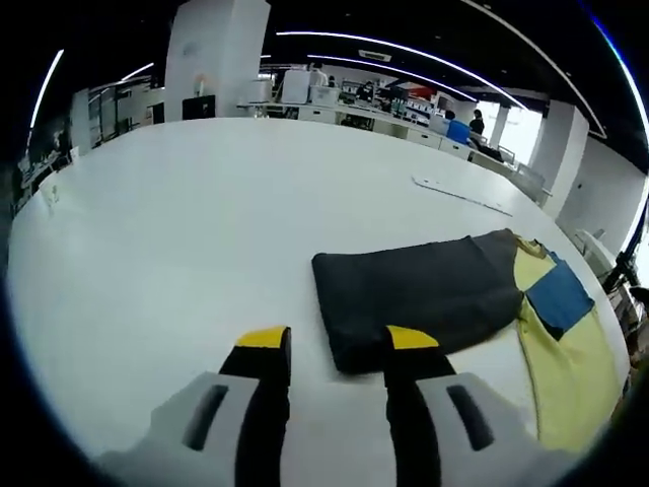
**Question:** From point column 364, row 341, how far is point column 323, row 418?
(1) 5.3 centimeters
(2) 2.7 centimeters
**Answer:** (1)

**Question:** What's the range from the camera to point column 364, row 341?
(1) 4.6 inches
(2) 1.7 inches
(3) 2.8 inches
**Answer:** (1)

